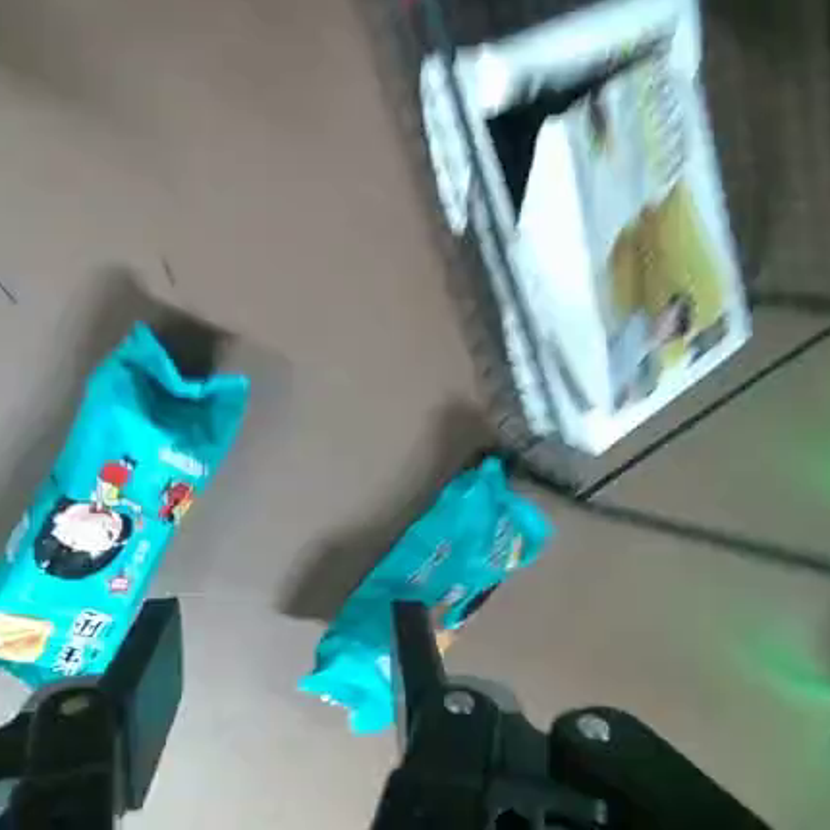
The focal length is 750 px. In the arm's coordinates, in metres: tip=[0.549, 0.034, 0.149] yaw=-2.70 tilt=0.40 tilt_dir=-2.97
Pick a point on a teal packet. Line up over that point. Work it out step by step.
Teal packet: at (51, 612)
Where the gripper would land: (188, 473)
Error right in the image ≈ -0.047 m
Error up in the image ≈ -0.041 m
Image right, in the arm's axes = (cos(yaw), sin(yaw)) = (cos(-2.70), sin(-2.70)) = (-0.904, -0.427)
Image up, in the arm's axes = (-sin(yaw), cos(yaw)) = (0.427, -0.904)
Move = error right * image right + error up * image up = -0.047 * (-0.904, -0.427) + (-0.041) * (0.427, -0.904) = (0.025, 0.057) m
Goal = tip + move = (0.549, 0.034) + (0.025, 0.057) = (0.574, 0.091) m
Length of the move = sqrt(0.025^2 + 0.057^2) = 0.062 m
Lined up before moving (within 0.02 m)? 0.062 >= 0.02, so no
